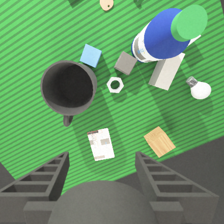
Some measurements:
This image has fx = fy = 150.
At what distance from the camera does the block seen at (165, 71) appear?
295 mm.
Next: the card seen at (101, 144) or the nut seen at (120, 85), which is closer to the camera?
The nut.
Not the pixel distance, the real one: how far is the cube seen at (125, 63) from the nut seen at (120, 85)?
48 mm.
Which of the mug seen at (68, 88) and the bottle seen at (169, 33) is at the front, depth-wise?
The bottle.
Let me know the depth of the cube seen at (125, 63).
295 mm.
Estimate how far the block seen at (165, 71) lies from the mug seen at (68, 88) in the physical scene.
205 mm.
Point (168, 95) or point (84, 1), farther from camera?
Point (168, 95).
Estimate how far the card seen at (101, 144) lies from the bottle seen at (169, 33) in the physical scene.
277 mm.
